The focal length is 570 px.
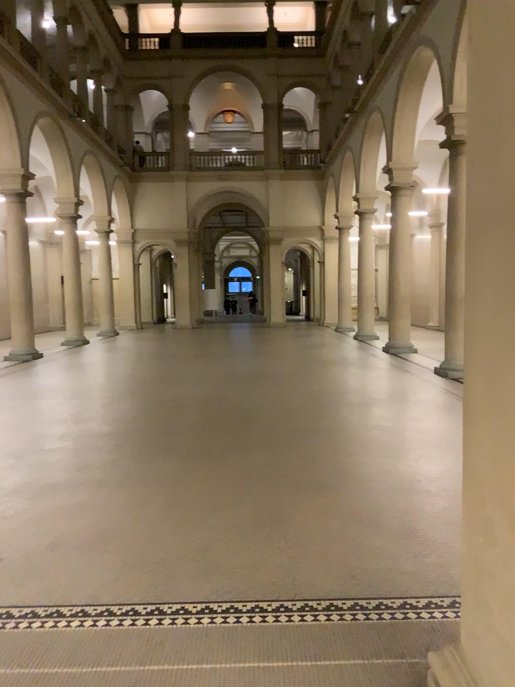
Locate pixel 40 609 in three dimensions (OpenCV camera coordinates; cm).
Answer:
(-107, 135, 282)

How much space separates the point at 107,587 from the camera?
3004mm

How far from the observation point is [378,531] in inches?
143

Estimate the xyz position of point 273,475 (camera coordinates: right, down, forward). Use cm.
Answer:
(14, 115, 471)

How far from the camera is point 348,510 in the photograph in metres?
3.97

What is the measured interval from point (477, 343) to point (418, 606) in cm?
156

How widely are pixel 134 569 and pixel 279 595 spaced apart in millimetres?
860

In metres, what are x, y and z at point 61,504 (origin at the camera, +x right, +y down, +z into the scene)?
(-1.43, 1.24, 4.18)

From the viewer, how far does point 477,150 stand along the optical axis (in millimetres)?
1806

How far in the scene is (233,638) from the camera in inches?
101

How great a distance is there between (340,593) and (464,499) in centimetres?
127

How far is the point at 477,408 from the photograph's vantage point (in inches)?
74.2

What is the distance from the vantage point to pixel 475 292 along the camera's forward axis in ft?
6.18

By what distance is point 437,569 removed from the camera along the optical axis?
10.3 ft

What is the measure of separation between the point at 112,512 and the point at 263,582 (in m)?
1.44

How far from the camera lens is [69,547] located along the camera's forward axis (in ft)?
11.5

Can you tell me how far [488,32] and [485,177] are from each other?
415mm
